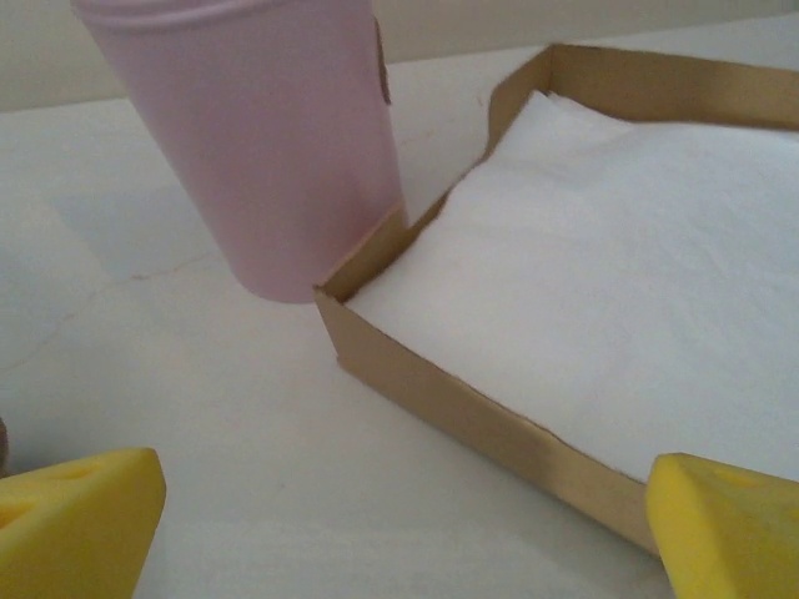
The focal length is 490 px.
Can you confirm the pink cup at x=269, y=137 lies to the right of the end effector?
No
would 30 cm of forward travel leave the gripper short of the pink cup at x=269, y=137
No
